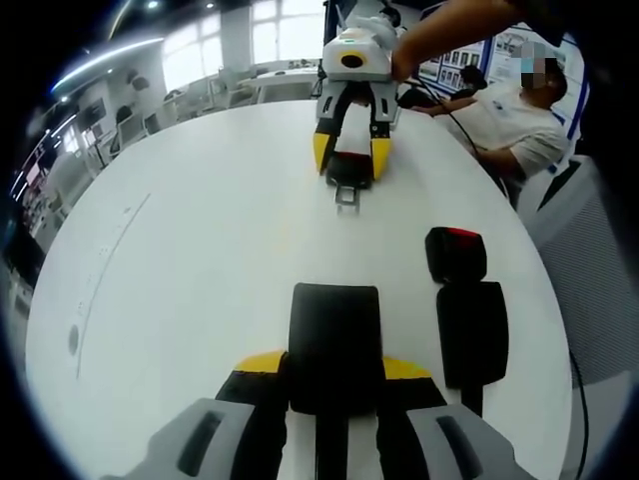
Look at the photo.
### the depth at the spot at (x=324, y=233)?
Approximately 7.4in.

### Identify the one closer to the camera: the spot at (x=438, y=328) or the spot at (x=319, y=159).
The spot at (x=438, y=328).

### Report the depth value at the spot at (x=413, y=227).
Approximately 7.7in.

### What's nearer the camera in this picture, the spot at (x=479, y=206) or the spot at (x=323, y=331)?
The spot at (x=323, y=331).

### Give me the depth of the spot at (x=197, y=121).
Approximately 18.1in.

